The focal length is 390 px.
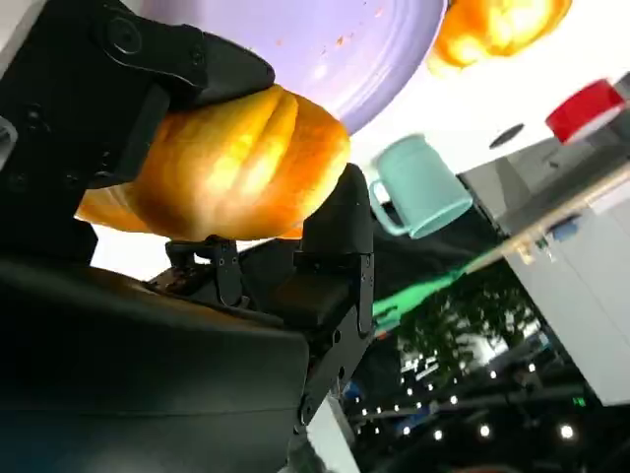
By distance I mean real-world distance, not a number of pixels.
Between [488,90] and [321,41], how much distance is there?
25.6 centimetres

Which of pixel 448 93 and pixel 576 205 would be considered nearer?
pixel 448 93

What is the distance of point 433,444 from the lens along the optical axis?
15.281 feet

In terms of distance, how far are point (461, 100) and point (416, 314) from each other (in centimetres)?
387.8

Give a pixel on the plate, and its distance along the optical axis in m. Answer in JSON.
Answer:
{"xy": [325, 49], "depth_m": 0.243}

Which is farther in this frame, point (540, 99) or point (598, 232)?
point (598, 232)

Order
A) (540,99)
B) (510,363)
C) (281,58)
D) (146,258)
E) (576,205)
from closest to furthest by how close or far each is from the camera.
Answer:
(281,58), (146,258), (540,99), (576,205), (510,363)

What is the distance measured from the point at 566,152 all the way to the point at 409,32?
1995 millimetres

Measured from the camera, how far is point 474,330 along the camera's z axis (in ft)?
12.608

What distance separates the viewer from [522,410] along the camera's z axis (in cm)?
440.5

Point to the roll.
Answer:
(231, 163)

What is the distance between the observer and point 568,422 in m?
4.181

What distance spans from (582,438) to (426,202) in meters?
5.090

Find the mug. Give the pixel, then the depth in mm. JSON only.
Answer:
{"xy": [418, 193], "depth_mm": 402}

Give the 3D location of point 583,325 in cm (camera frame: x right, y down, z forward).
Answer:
(156.9, 50.0, 223.7)

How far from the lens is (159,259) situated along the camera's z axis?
398mm

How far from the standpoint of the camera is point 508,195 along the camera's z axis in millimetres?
2055

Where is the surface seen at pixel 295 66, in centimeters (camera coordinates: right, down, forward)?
(-1.2, -11.1, 24.5)

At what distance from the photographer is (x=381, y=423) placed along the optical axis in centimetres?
460.7

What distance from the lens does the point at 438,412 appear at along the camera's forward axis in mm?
4695
